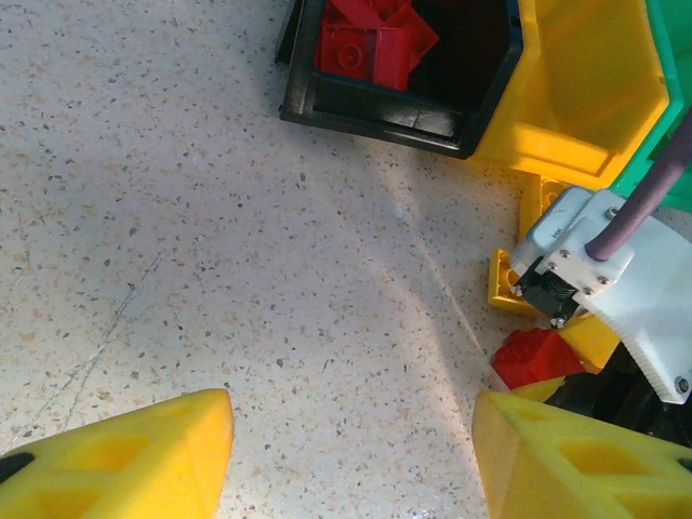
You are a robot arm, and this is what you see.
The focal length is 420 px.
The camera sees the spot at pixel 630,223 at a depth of 5.4 inches.
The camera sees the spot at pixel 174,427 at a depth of 2.8 inches.
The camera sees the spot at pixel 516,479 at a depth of 2.8 inches.
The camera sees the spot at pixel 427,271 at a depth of 10.4 inches.
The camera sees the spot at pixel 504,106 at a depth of 9.5 inches.
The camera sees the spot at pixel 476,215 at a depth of 11.4 inches.
